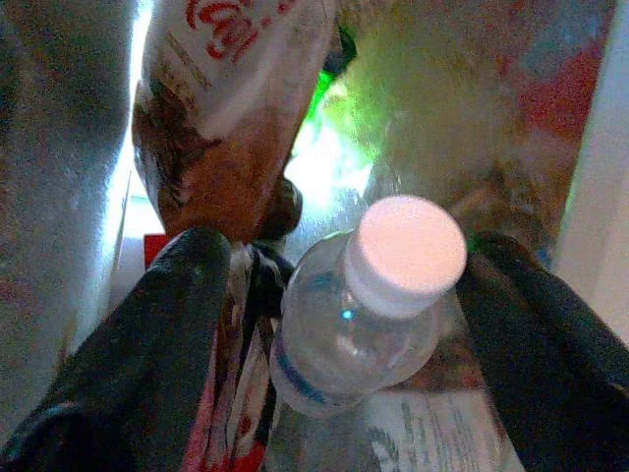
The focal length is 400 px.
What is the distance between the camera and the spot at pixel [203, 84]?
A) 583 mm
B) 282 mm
B
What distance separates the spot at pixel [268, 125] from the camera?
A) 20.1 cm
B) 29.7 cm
B
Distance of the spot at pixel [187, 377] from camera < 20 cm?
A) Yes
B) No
A
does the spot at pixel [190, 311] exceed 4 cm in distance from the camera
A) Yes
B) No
A
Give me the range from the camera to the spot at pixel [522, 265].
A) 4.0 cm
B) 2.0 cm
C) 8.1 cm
C
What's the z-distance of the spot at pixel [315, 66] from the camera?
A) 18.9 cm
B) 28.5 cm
B
